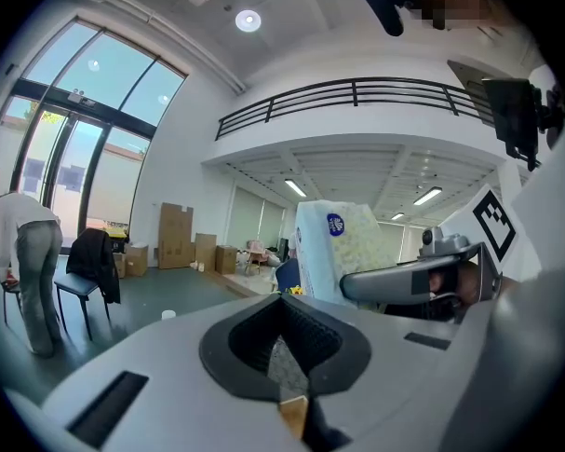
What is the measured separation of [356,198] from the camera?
424.9cm

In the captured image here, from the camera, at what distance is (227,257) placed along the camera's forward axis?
3.428m

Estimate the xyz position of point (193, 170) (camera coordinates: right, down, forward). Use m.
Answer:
(-2.041, -1.290, 2.764)

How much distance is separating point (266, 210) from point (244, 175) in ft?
5.916

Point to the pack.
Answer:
(341, 252)

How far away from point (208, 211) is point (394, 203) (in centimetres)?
554.2

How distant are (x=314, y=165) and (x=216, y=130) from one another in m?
2.670

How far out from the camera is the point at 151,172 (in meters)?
2.018

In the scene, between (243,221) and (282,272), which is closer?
(282,272)

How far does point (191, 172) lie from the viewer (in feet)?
9.000

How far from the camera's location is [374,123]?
4.199 feet

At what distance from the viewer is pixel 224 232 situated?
3.783m

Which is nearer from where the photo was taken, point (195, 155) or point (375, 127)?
point (375, 127)

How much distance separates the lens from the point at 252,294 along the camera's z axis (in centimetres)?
244.7

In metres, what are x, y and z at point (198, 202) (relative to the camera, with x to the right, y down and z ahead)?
(-1.989, -0.558, 3.014)

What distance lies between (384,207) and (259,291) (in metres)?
4.887

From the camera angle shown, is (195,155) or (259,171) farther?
(259,171)

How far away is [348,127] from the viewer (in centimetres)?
142.7
